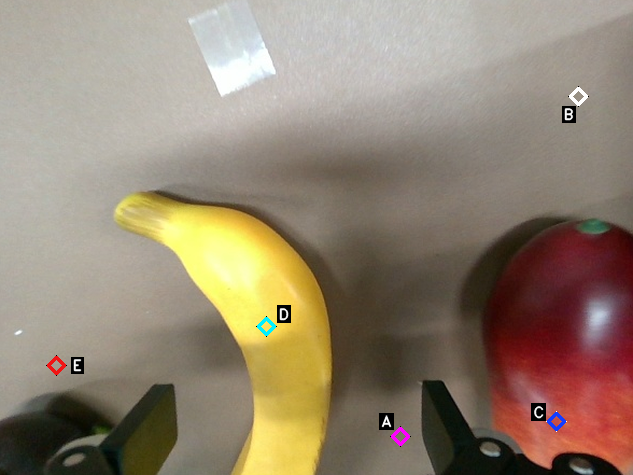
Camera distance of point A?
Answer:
20.8cm.
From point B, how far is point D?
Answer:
14.9cm.
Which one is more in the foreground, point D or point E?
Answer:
Point D.
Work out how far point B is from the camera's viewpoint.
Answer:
15.8cm.
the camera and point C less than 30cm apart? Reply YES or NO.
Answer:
YES.
